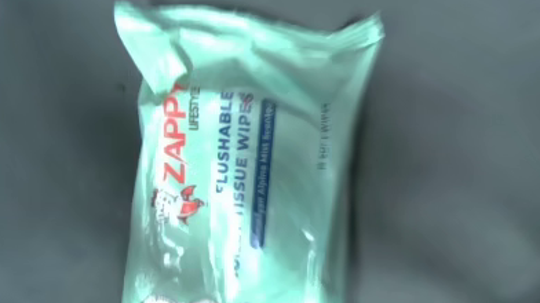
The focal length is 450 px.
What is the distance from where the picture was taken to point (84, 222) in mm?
175

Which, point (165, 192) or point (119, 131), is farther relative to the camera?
point (119, 131)

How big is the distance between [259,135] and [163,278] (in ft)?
0.187

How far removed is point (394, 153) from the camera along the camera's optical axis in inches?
6.44

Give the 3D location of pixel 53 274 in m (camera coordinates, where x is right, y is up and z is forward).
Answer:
(-0.081, -0.047, 0.178)

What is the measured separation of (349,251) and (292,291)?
3.2cm

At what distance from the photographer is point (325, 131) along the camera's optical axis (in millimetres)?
154

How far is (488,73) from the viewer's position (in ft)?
0.516

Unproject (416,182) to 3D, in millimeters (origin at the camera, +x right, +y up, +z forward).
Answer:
(56, -12, 164)

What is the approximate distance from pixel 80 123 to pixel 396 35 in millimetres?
117

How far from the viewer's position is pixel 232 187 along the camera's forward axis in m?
0.146

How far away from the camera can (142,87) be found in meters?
0.162

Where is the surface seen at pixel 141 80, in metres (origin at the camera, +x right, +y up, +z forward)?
(-0.044, 0.024, 0.164)

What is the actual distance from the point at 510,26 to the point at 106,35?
142 millimetres

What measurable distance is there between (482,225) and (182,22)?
132 mm

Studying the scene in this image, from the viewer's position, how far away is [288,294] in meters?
0.148

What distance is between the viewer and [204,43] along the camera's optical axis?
0.157m

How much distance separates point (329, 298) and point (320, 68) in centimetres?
8.1

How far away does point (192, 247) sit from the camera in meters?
0.148
